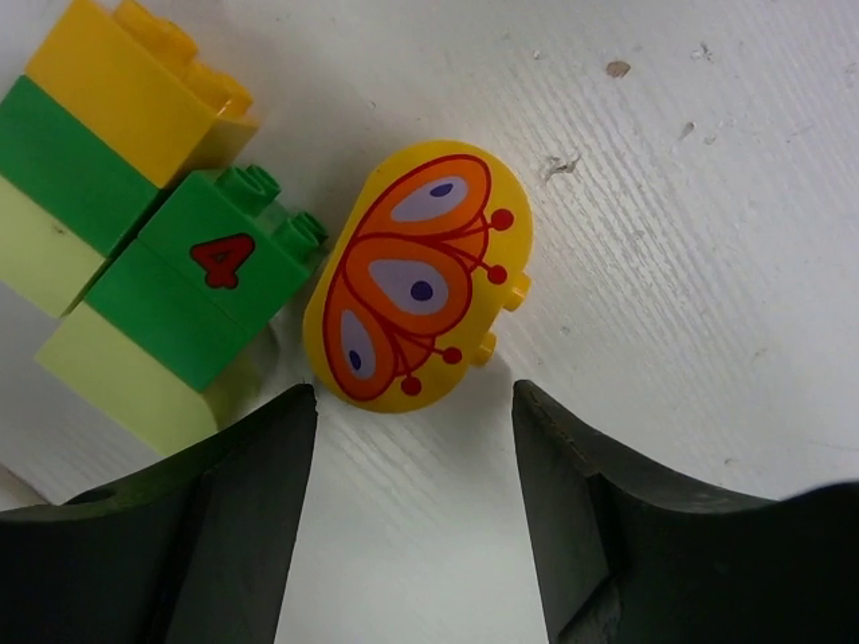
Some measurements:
**Question:** Determine whether the gripper lies to the right or left of the yellow brick at column 124, row 70 in image coordinates.
A) left
B) right
**Answer:** B) right

**Question:** In this gripper-camera shot, is the green brick at column 55, row 160 positioned within 16 centimetres of the fingertips, measured point to point?
A) Yes
B) No
**Answer:** A) Yes

